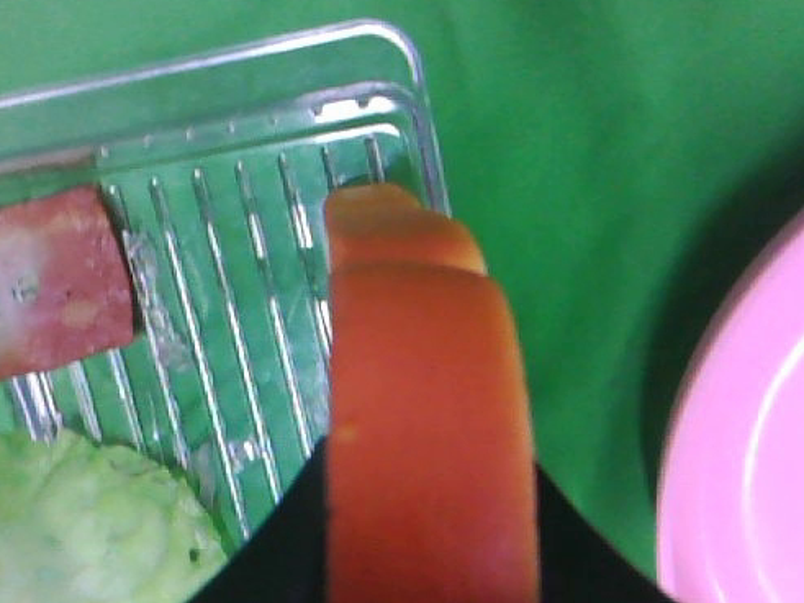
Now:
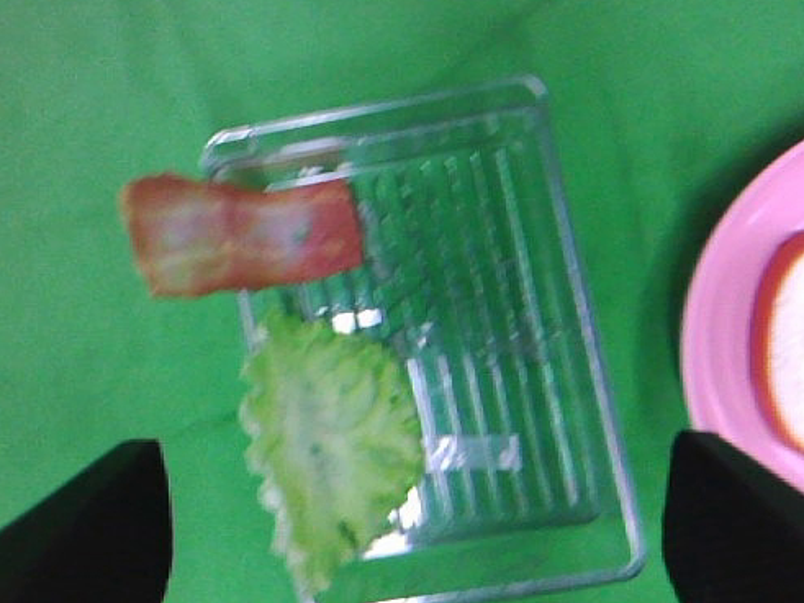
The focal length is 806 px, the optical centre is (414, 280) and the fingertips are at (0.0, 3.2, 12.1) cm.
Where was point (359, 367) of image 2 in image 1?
[138, 505]
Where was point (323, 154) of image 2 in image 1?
[59, 158]
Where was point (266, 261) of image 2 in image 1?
out of view
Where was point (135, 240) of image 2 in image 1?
out of view
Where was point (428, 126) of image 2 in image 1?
[239, 104]
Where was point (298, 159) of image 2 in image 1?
[16, 166]
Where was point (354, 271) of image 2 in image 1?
[122, 351]
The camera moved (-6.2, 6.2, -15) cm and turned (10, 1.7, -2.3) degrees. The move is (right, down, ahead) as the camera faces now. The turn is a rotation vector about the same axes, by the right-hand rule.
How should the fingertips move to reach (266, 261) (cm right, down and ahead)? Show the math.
Match in image 1: out of view, so can't triangulate
Depth ≈ 33.9 cm
Right of the camera = (x − centre x) × depth ÷ focal length = (266 − 414) × 33.9 ÷ 806 = -6.2 cm
Down from the camera = (y − centre y) × depth ÷ focal length = (261 − 280) × 33.9 ÷ 806 = -0.8 cm
Offset = (right, down, depth) − fingertips = (-6.2, -0.8, 33.9) − (0.0, 3.2, 12.1) = (-6.2, -4.0, 21.8) cm
Between the fingers? no
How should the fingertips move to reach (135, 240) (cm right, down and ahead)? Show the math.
Match in image 1: out of view, so can't triangulate
Depth ≈ 26.7 cm
Right of the camera = (x − centre x) × depth ÷ focal length = (135 − 414) × 26.7 ÷ 806 = -9.2 cm
Down from the camera = (y − centre y) × depth ÷ focal length = (240 − 280) × 26.7 ÷ 806 = -1.3 cm
Offset = (right, down, depth) − fingertips = (-9.2, -1.3, 26.7) − (0.0, 3.2, 12.1) = (-9.2, -4.5, 14.6) cm
Between the fingers? no
